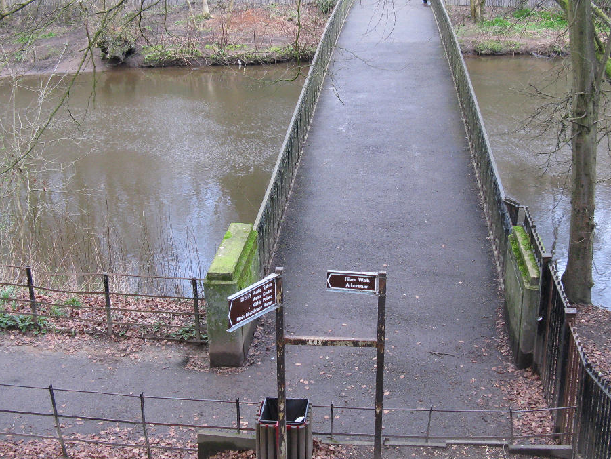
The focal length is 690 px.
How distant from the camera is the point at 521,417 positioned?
23.3 ft

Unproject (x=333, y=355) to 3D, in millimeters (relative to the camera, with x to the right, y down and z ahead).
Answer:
(340, 1511, 8337)

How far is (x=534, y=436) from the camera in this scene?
634cm

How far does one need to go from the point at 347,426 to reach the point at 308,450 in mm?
1068

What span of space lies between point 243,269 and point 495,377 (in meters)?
3.17

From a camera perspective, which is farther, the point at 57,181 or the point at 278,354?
the point at 57,181

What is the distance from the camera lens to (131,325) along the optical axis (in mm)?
9233

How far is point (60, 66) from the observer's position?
3457 cm

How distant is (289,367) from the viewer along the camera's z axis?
26.5 feet

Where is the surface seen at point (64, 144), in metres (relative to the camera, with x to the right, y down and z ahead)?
(-7.99, -2.81, 23.07)

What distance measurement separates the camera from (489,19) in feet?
120

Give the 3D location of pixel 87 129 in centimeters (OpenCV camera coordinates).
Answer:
(-768, -352, 2455)

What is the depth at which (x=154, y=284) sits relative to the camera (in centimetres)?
1416

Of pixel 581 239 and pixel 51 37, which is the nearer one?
pixel 581 239

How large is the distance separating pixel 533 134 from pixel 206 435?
18.3m

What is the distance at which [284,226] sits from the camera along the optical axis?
11.0 meters

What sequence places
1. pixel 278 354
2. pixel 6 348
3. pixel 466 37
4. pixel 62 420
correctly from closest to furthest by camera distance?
pixel 278 354 < pixel 62 420 < pixel 6 348 < pixel 466 37

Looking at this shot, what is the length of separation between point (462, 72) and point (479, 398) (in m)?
10.2

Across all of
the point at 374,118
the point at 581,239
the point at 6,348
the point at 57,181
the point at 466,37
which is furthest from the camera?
the point at 466,37

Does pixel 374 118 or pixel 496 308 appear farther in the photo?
pixel 374 118

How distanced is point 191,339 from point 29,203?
24.3 ft

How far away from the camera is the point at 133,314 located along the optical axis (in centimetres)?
1035

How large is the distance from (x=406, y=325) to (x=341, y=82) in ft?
34.6
